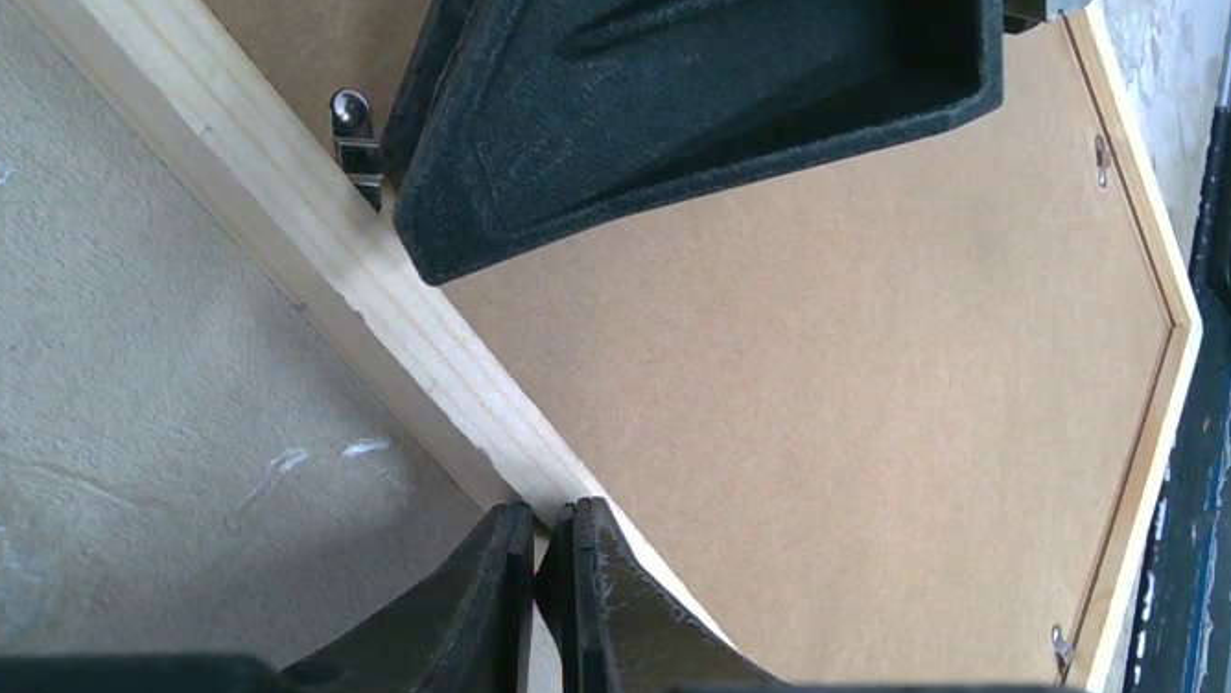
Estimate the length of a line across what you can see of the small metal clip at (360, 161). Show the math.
Physical span ≈ 2.0 cm
Opposite edges: (344, 89), (369, 202)
Span in the image = sqrt((369 - 344)^2 + (202 - 89)^2) = 116 px
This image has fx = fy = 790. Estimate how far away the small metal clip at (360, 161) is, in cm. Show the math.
Distance from the camera = focal length * physical span / span in the image = 790 * 2.0 / 116 = 13.6 cm
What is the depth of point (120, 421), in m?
0.121
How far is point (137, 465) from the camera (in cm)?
12.2
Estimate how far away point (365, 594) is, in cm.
14.4
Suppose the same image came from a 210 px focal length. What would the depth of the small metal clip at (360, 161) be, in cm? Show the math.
Distance from the camera = focal length * physical span / span in the image = 210 * 2.0 / 116 = 3.6 cm
